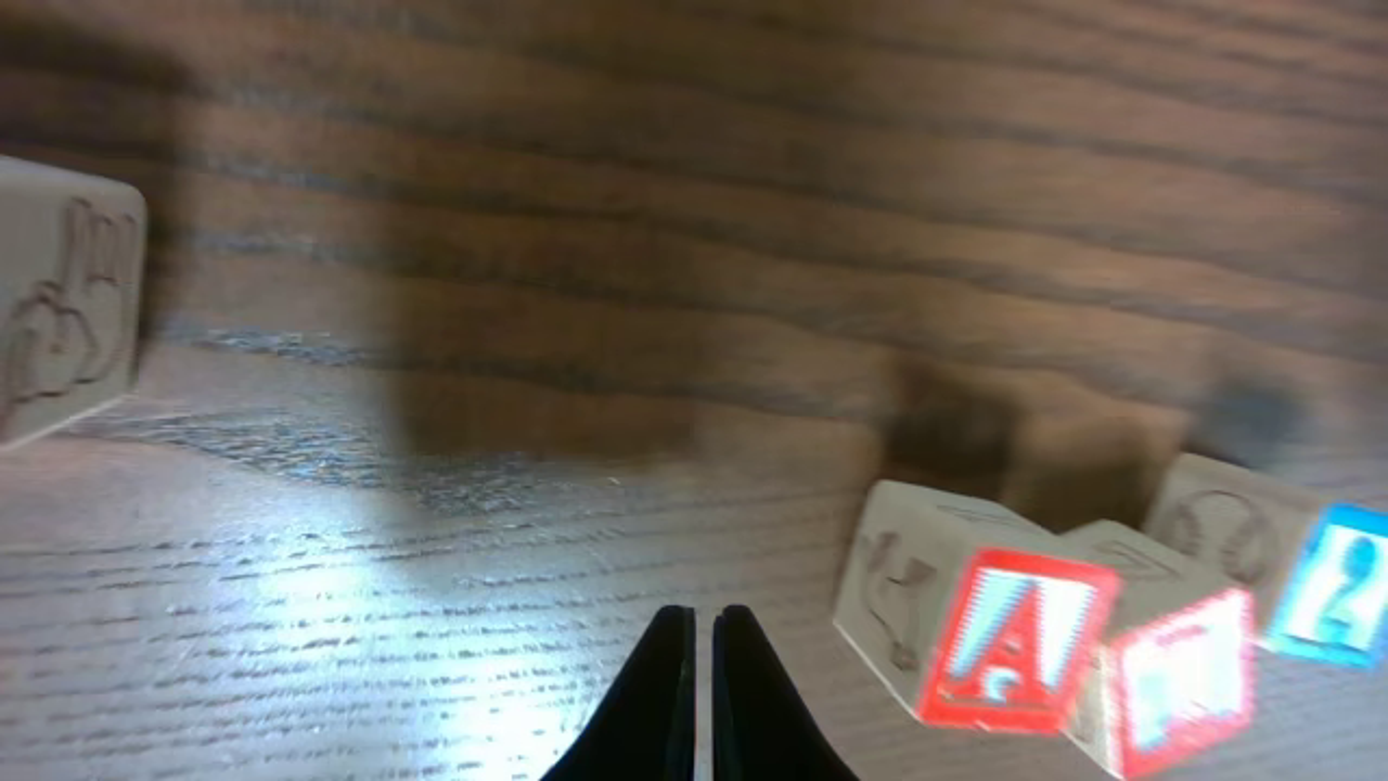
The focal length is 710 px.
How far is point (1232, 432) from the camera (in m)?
0.153
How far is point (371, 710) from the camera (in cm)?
11.6
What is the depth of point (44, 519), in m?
0.097
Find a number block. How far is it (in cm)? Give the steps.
Location: (70, 213)
Edges: (73, 174), (73, 415)
Size in the image = 415 - 174 = 241 px
Real size ~ 2.8 cm
Depth = focal length * real size / size in the image = 710 * 2.8 / 241 = 8.2 cm
